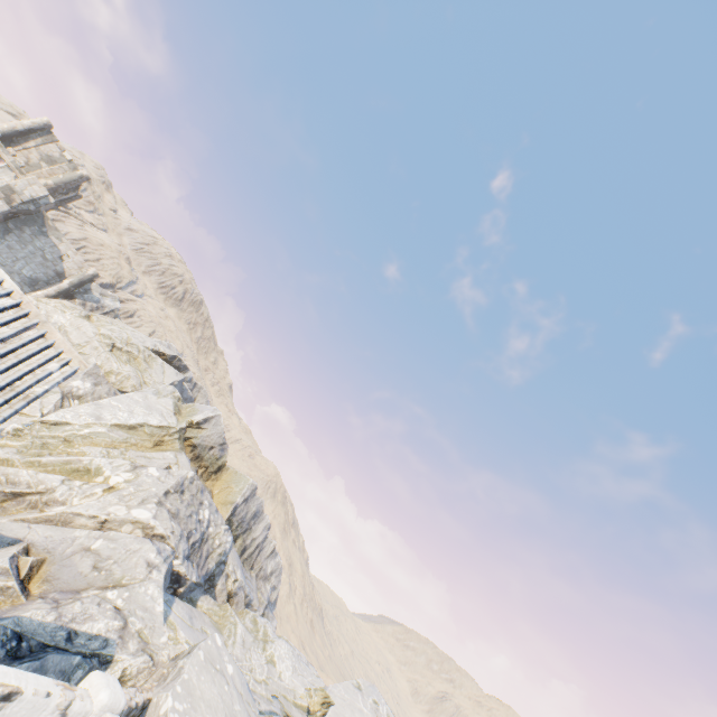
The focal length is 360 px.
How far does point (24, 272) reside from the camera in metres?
30.8

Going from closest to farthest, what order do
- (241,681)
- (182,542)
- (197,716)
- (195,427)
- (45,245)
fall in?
(197,716) → (241,681) → (182,542) → (195,427) → (45,245)

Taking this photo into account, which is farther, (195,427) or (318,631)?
(318,631)

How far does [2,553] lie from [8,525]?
2.13 metres

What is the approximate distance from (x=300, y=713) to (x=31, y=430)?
66.8 feet

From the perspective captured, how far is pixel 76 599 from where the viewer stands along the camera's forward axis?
10.5m

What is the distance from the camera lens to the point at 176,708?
823cm

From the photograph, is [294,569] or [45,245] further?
[294,569]

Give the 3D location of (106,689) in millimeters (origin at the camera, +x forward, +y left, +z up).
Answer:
(6527, 4579, -6028)

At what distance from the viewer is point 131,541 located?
13320 mm

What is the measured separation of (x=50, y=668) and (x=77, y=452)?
52.4ft

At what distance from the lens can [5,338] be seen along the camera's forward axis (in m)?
5.31

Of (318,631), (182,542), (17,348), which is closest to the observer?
(17,348)

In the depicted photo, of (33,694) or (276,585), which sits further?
(276,585)

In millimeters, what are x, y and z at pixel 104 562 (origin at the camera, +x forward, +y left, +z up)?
(12219, 8649, -6969)

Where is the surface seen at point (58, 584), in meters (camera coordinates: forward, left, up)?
(11.13, 9.31, -7.01)

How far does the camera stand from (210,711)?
880 centimetres

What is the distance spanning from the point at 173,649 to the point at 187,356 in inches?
2873

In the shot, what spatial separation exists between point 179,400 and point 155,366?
635 centimetres

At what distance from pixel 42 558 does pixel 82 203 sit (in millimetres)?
89978

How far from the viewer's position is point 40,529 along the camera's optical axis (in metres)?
12.7

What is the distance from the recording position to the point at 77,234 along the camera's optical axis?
63281 mm

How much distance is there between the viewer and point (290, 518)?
261 feet
